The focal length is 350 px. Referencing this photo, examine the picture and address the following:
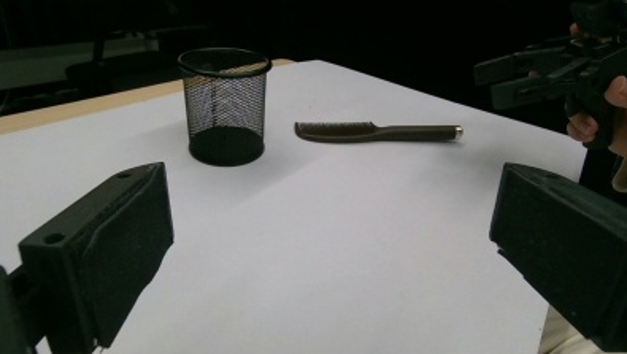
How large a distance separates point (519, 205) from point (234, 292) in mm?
194

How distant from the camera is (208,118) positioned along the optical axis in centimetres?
32.8

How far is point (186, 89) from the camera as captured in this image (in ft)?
1.068

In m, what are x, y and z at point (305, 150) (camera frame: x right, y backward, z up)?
(-0.009, -0.405, 0.032)

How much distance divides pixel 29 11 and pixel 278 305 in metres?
1.869

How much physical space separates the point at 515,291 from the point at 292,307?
168mm

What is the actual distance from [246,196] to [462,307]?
0.199 m

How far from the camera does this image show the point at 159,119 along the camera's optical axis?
42.8 cm

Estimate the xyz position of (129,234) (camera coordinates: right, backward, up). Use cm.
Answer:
(-4.0, -7.3, -1.2)

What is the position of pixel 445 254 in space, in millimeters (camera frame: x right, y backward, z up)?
(108, -285, -64)

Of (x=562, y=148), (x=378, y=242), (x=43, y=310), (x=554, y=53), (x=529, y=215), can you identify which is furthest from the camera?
(x=562, y=148)

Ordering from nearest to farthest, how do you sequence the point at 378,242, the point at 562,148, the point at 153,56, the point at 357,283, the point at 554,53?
1. the point at 357,283
2. the point at 378,242
3. the point at 554,53
4. the point at 562,148
5. the point at 153,56

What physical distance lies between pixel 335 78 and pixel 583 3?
0.386m

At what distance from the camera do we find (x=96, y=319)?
0.063 metres

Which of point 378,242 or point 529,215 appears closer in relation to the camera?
point 529,215

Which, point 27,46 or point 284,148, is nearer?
point 284,148

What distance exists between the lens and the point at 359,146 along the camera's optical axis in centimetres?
42.7

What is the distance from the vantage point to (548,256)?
0.257ft

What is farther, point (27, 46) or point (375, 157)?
point (27, 46)

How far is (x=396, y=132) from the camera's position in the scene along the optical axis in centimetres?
44.3

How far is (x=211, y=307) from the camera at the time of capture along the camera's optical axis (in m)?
0.221

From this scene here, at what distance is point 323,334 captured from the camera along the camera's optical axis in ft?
0.702

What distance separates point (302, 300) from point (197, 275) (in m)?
0.075
